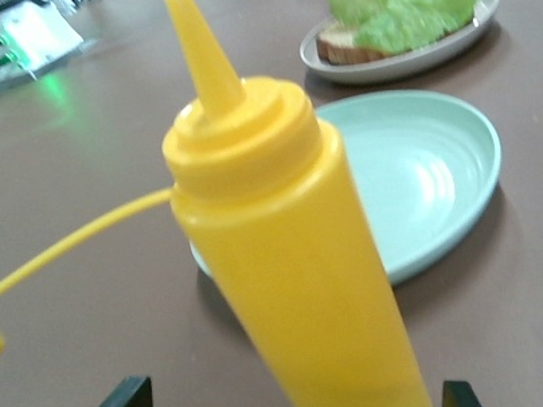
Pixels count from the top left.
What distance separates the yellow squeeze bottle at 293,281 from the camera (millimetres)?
about 129 mm
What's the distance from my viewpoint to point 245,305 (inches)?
about 5.5 in
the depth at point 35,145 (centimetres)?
about 68.3 cm
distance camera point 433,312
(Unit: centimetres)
about 24.3 cm
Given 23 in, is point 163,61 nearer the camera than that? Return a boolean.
false
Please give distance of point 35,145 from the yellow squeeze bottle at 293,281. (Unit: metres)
about 0.634 m
